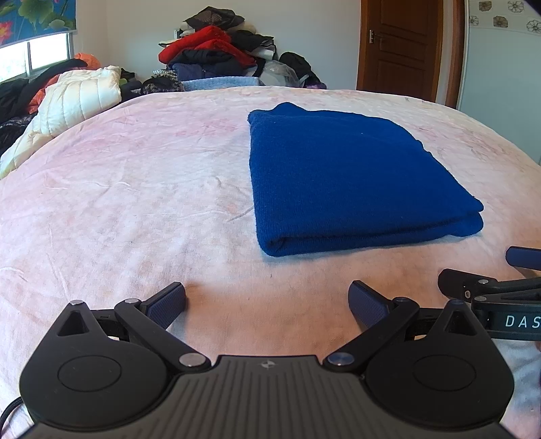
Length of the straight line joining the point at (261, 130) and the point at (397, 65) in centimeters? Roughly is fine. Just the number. 237
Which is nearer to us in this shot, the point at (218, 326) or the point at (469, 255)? point at (218, 326)
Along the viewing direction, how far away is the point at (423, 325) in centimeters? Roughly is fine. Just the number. 8
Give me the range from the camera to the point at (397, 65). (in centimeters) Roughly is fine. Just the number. 178
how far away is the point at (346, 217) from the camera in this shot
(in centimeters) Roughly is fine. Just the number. 17
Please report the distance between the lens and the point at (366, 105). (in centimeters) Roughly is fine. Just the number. 53
